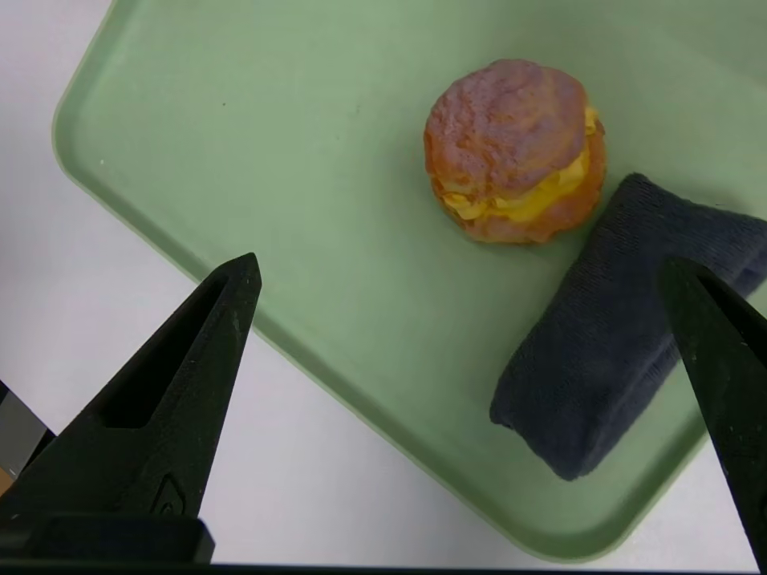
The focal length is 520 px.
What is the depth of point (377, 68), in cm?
26.7
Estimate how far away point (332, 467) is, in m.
0.272
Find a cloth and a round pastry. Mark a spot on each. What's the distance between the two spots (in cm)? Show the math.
Cloth: at (594, 359), depth ≈ 19.6 cm
Round pastry: at (516, 155), depth ≈ 19.2 cm
Difference in the image plane ≈ 8.2 cm
Depth difference = 19.6 - 19.2 = 0.4 cm
Total distance = √(difference in the image plane² + depth difference²) = √(8.2² + 0.4²) = 8.2 cm
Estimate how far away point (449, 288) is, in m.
0.256
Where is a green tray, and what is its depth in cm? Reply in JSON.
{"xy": [245, 107], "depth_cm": 28.6}
